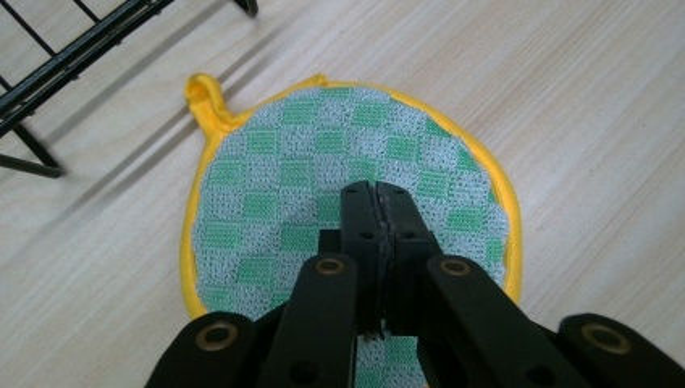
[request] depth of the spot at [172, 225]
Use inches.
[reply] 5.6 in
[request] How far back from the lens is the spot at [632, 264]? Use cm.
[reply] 14.9 cm
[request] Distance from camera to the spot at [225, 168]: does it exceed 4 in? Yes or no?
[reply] Yes
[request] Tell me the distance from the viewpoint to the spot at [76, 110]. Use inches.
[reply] 5.8 in
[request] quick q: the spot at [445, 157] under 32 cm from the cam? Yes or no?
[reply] Yes
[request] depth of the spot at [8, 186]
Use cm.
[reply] 14.2 cm
